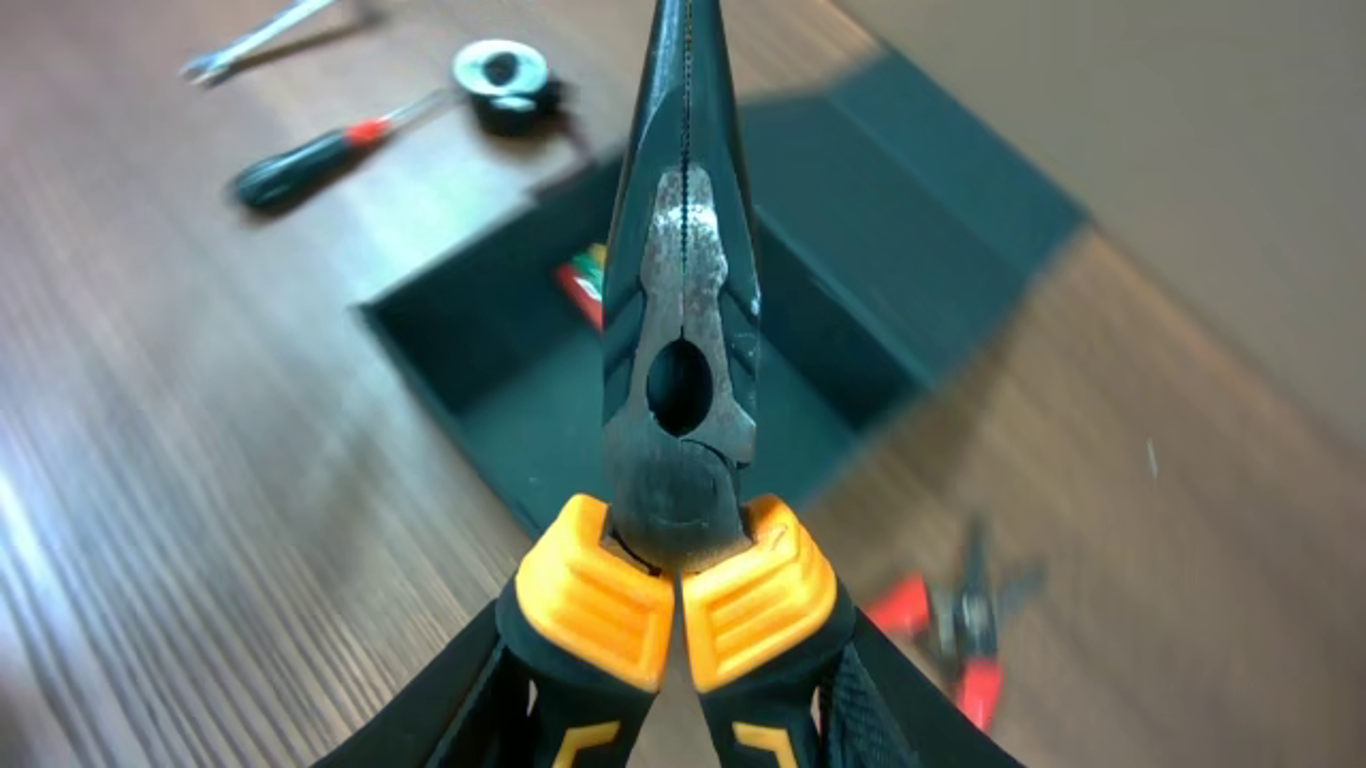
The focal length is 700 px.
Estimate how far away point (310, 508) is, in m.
0.349
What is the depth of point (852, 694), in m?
0.075
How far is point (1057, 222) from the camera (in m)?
0.470
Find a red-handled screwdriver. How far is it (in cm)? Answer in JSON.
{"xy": [287, 178], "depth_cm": 40.0}
